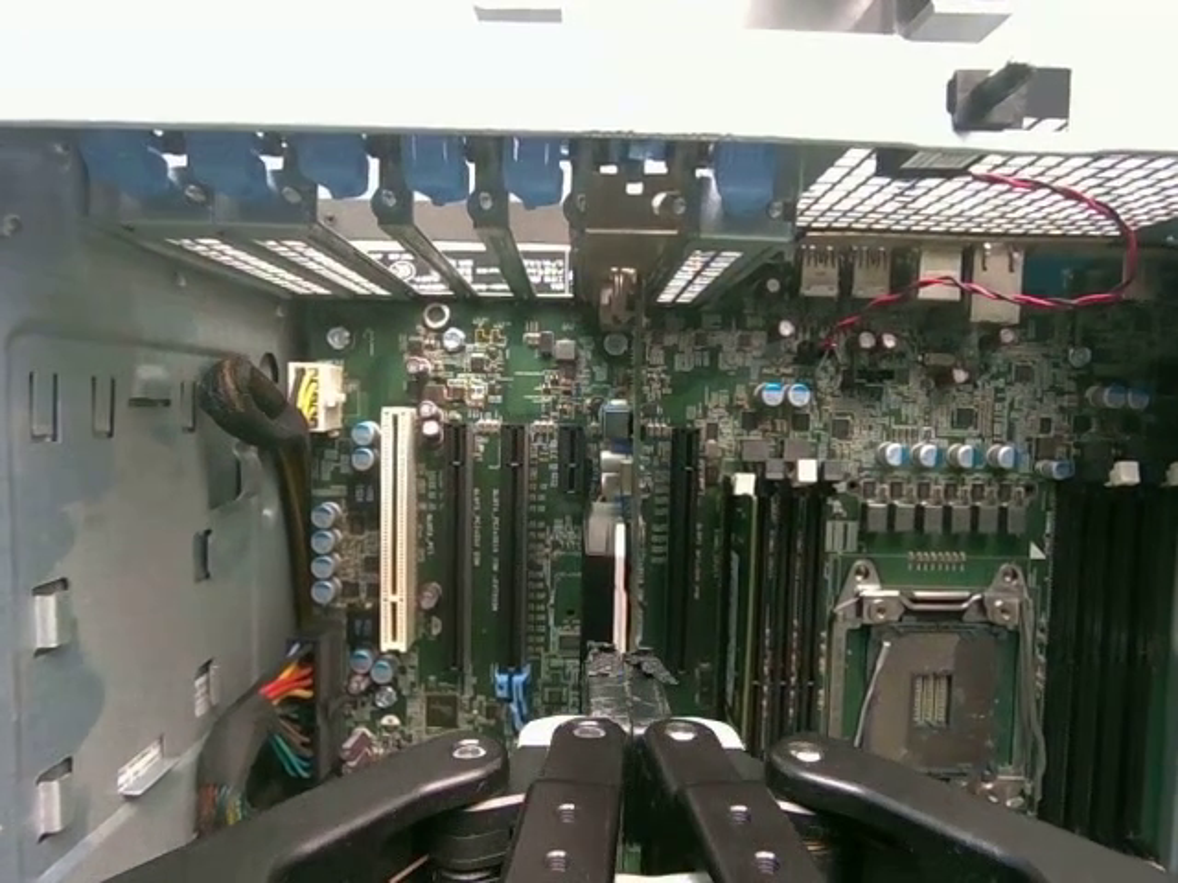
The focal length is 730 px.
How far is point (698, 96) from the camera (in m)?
0.111
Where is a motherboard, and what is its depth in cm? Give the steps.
Position in the image: (739, 492)
Opposite edges: (313, 514), (1056, 551)
Apparent size = sqrt((1056 - 313)^2 + (551 - 514)^2) = 744 px
True size: about 27.4 cm
Distance = focal length * true size / apparent size = 730 * 27.4 / 744 = 26.9 cm
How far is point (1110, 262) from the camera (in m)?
0.248
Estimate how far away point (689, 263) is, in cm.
18.3
